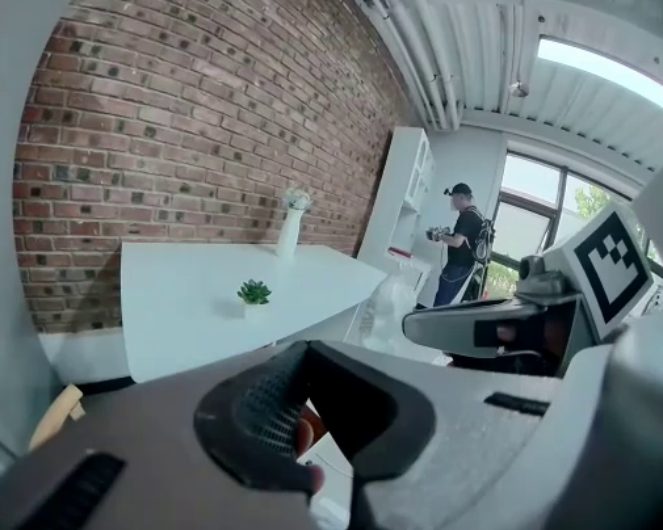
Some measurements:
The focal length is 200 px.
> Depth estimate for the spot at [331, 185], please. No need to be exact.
approximately 132 cm
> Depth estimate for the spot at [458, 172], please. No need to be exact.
approximately 237 cm
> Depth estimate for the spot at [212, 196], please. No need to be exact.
approximately 71 cm
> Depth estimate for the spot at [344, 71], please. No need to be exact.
approximately 95 cm
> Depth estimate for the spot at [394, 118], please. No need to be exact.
approximately 167 cm
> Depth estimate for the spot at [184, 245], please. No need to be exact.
approximately 67 cm
